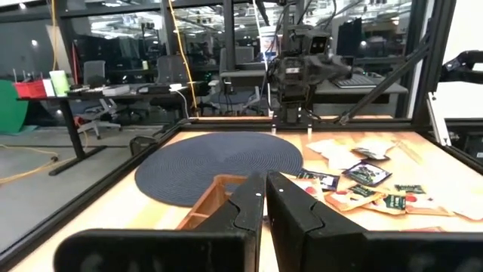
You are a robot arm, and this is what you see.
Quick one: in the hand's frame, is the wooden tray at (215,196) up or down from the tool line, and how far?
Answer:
You'd move 15.7 centimeters down.
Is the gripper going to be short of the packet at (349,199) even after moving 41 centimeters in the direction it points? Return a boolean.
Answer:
false
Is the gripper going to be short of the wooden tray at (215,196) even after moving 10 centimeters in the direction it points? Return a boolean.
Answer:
true
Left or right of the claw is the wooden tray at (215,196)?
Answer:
My answer: left.
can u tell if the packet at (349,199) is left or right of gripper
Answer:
Right, I think.
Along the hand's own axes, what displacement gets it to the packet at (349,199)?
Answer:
It's 16.0 centimeters right, 17.0 centimeters down and 24.1 centimeters forward in the gripper's frame.
